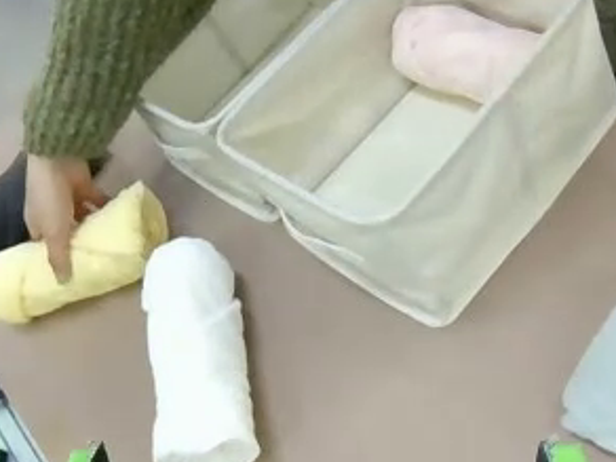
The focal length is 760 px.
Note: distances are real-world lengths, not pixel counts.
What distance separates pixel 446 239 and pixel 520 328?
3.95 inches

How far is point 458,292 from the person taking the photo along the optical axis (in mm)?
595

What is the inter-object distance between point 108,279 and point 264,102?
256 millimetres

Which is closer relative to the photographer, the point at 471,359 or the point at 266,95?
the point at 471,359

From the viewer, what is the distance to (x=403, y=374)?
0.603m

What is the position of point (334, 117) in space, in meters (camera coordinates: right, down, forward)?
(0.025, -0.109, 0.731)

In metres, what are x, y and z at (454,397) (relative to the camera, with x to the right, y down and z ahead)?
(0.113, 0.127, 0.572)

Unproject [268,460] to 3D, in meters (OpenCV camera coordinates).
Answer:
(-0.032, 0.188, 0.609)

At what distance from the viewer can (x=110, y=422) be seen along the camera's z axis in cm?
70.1

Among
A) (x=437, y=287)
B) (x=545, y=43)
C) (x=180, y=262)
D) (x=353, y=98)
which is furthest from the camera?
(x=353, y=98)

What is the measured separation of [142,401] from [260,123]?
0.281 m

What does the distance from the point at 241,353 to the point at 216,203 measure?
224 mm

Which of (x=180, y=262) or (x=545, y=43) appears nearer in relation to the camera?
(x=545, y=43)

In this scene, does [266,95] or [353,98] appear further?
[353,98]

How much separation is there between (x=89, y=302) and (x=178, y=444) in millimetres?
299

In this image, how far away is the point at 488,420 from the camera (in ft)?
1.800

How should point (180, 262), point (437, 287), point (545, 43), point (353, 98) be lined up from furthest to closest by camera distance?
point (353, 98)
point (180, 262)
point (437, 287)
point (545, 43)

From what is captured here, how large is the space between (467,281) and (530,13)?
0.833ft

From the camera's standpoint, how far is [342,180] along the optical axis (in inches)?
29.42

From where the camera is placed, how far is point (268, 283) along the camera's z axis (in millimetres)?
716

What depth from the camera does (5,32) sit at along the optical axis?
3609 mm

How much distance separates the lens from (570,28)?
550mm

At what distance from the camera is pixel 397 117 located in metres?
0.763
